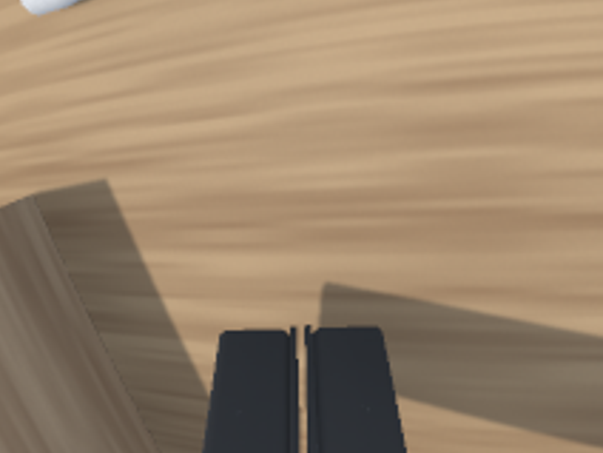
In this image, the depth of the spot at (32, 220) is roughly 12.0 centimetres.
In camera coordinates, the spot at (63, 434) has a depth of 11.1 centimetres.
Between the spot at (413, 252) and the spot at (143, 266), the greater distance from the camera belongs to the spot at (143, 266).
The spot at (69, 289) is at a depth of 12.3 centimetres.
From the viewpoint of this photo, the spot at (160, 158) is 10.7 centimetres away.
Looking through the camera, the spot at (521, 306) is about 9.0 centimetres away.
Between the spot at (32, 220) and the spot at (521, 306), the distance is 8.9 centimetres.
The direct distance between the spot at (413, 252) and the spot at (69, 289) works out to 6.9 centimetres.
